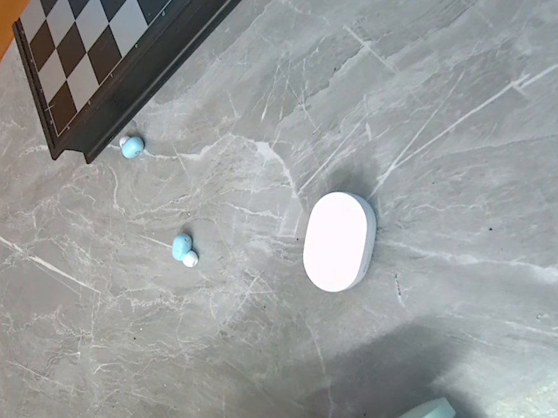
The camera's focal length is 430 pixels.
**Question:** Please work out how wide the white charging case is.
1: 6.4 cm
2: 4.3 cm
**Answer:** 2

